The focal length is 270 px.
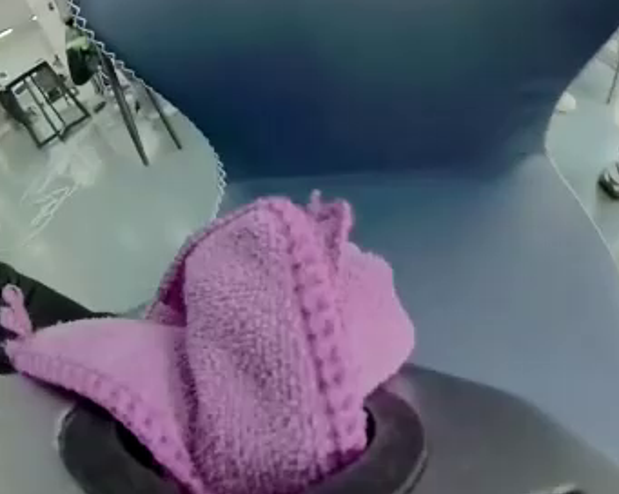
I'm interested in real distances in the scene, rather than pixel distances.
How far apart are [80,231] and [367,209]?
1.297 meters

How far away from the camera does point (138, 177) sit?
112.6 centimetres

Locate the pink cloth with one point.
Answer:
[265, 336]

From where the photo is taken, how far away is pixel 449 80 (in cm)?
20.7

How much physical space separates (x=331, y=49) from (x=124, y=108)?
1.227 metres

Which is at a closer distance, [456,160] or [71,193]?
[456,160]

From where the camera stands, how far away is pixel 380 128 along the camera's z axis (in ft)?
0.797

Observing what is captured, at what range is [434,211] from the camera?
0.812 feet

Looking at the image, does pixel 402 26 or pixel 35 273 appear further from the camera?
pixel 35 273

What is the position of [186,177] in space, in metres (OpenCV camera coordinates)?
(-0.525, -0.293, 1.060)

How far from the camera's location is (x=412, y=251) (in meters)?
0.232

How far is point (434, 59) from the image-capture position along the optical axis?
0.631 feet

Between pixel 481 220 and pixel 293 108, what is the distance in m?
0.198

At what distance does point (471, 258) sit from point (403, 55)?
0.174 metres

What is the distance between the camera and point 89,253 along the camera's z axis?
88.5 centimetres

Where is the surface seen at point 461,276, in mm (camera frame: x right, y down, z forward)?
(122, 26, 216)

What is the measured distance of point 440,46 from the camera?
184 mm

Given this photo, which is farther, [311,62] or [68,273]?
[68,273]
